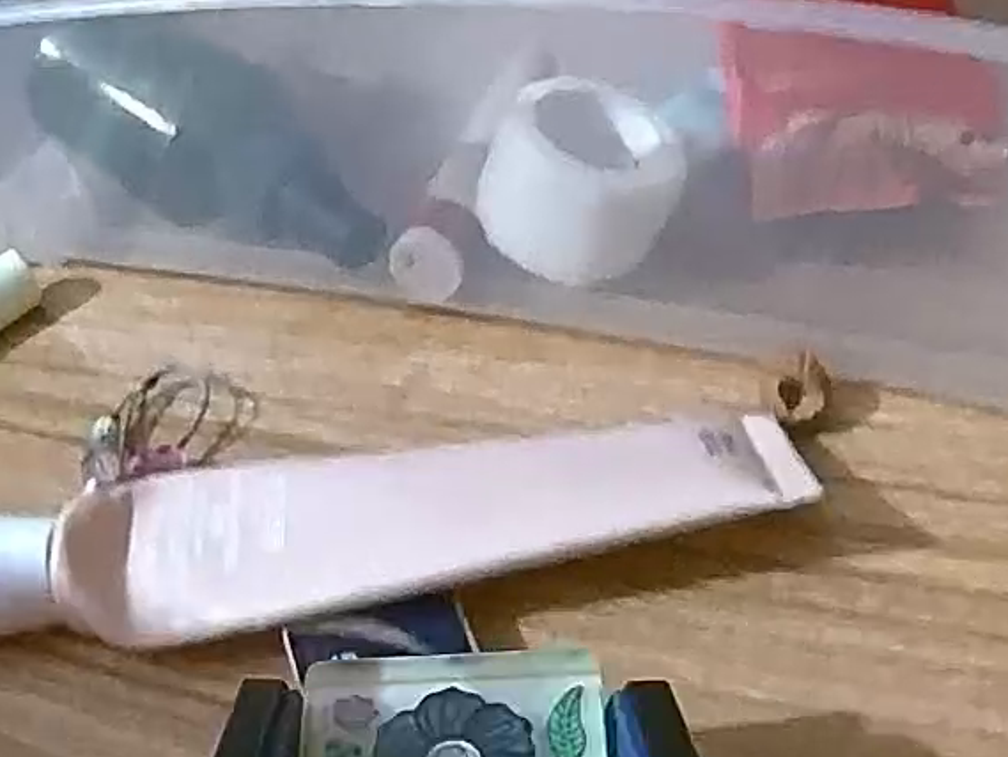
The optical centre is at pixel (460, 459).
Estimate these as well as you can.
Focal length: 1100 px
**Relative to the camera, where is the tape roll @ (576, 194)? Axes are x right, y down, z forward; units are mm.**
(22, -43, 186)

